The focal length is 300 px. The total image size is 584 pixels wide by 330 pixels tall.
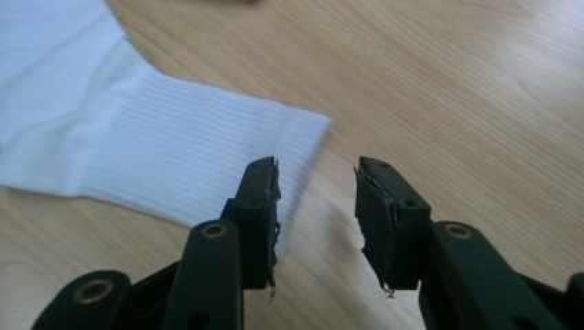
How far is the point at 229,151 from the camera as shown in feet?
0.467

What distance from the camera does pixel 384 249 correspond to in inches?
3.07

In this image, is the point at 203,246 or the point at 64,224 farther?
the point at 64,224

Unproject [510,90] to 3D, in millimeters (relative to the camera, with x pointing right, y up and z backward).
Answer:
(117, 40, -159)

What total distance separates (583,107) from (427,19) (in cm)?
9.4

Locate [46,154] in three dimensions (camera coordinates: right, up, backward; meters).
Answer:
(-0.122, 0.005, -0.147)

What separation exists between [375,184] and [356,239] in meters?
0.053

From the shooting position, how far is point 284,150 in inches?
5.35

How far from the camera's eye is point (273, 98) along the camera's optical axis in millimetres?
160

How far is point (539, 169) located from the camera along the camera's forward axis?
141 mm

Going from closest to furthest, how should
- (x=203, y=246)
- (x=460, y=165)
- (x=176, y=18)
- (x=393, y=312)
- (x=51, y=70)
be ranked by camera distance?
(x=203, y=246), (x=393, y=312), (x=460, y=165), (x=51, y=70), (x=176, y=18)

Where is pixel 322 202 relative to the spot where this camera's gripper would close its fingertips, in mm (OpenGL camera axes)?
(6, -11, -25)

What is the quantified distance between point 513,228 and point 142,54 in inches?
8.30

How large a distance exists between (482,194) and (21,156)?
0.223 meters

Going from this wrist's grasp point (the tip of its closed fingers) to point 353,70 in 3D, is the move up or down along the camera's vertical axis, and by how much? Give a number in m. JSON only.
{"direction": "up", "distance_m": 0.059}

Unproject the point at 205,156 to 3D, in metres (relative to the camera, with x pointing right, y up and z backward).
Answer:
(-0.041, 0.004, -0.142)

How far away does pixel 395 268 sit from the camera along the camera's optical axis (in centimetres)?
7.5

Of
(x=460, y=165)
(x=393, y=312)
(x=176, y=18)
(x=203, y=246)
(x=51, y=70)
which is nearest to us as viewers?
(x=203, y=246)

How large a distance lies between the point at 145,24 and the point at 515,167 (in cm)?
22.0

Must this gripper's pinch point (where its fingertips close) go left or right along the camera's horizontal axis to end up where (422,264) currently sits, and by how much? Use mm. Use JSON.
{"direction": "right", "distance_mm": 24}

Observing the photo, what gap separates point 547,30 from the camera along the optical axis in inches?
6.89

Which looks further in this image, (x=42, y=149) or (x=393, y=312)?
(x=42, y=149)

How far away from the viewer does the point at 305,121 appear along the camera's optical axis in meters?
0.140

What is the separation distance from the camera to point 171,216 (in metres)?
0.135

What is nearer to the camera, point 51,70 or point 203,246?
point 203,246

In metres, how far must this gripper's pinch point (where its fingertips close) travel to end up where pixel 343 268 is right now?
0.042

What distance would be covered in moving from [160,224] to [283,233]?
5.6 centimetres
